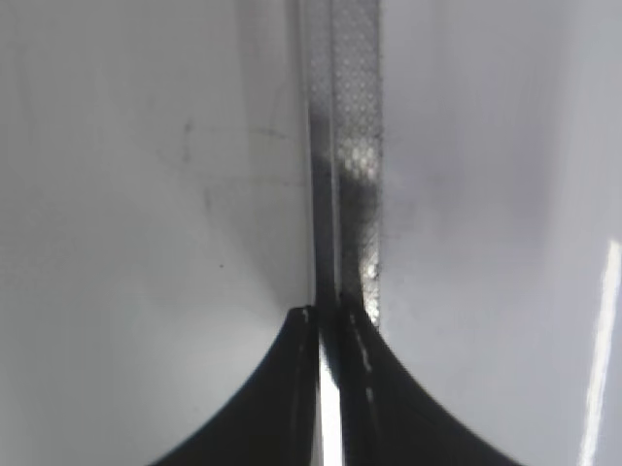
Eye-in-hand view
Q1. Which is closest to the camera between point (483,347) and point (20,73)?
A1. Point (20,73), I think.

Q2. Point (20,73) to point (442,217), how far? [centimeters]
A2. Just about 9.7 cm.

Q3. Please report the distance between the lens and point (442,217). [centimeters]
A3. Somewhere near 11.0 cm.

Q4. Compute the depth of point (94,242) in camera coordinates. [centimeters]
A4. Roughly 11.4 cm.

